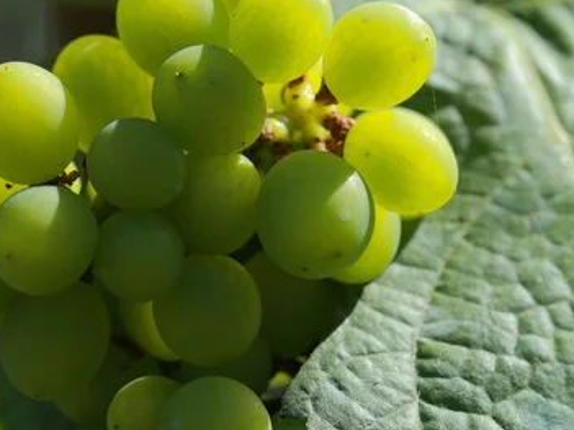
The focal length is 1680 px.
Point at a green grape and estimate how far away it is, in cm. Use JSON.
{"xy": [314, 215], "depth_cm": 19.7}
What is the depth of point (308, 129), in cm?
21.5
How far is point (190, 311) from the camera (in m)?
0.200
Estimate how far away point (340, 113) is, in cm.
21.6
